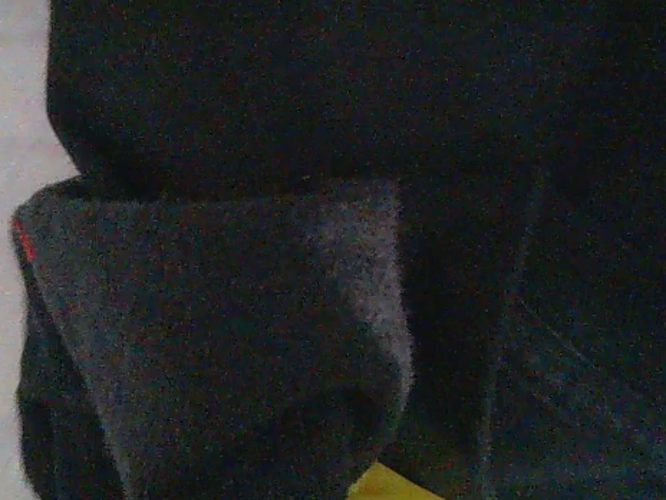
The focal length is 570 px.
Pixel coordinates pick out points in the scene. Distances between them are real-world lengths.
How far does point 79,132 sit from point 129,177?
0.011 m

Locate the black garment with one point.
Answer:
(224,349)

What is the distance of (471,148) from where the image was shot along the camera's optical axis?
0.321ft

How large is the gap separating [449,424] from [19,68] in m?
0.090

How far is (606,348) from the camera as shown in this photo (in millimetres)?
110

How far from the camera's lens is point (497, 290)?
9.7 cm

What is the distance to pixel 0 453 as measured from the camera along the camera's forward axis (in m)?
0.090

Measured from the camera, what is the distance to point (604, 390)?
0.111 metres

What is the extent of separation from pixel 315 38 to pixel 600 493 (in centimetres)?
10.5

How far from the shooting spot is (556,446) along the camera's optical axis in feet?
0.349

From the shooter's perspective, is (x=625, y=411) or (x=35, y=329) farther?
(x=625, y=411)

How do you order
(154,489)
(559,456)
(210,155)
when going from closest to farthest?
(154,489) < (210,155) < (559,456)

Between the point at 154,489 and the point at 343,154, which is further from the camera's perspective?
the point at 343,154

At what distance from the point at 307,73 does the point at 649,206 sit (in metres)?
0.066

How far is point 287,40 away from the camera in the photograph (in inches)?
3.40

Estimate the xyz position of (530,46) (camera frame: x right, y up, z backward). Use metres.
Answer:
(0.033, 0.034, -0.099)

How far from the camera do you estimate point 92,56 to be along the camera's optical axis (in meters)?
0.081

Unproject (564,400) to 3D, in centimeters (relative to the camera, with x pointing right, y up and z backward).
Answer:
(4.3, -2.8, -10.7)
